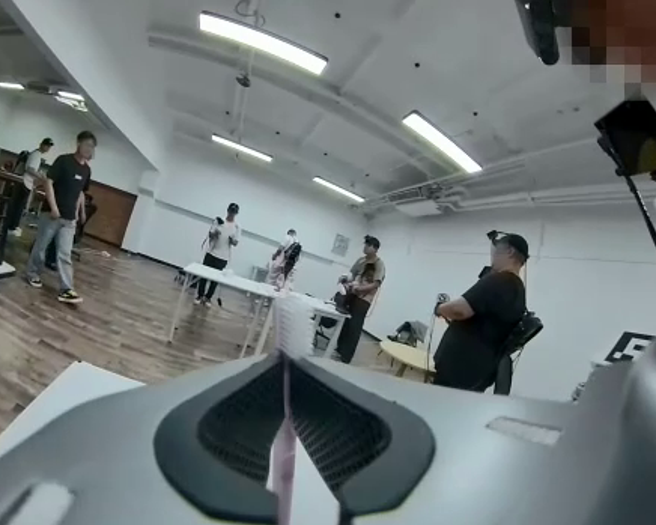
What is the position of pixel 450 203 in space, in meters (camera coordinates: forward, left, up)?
(3.651, -2.091, 0.951)

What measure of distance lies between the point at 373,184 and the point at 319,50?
3.239 m

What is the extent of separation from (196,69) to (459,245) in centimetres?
521.3

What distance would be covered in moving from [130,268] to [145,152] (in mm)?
2247

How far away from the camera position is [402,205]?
4468 mm

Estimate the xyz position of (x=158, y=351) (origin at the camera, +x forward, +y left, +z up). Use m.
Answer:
(1.502, 1.367, -0.777)

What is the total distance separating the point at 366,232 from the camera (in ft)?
19.837

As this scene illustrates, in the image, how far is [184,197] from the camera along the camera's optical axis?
4349 mm

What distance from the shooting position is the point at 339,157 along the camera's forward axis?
14.188 feet

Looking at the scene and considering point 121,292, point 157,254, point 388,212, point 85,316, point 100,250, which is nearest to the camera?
point 85,316

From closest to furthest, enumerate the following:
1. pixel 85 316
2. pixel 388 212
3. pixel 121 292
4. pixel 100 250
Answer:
pixel 85 316, pixel 121 292, pixel 100 250, pixel 388 212

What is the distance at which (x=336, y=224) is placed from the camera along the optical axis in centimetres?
572.6

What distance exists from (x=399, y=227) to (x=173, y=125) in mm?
5712

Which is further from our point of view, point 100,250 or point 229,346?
point 100,250

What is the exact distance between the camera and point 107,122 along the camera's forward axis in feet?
6.166

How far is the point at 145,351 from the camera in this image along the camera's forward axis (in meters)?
1.404

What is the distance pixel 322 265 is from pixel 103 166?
5.952 meters

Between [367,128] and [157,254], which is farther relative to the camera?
[157,254]

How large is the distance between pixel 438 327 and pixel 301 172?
4.278 m

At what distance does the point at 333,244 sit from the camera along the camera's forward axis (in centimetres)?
573.5

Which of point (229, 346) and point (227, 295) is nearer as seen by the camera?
point (229, 346)

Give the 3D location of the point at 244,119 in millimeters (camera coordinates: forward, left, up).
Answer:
(3639, 1509, 2746)

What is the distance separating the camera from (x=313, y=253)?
18.285 feet
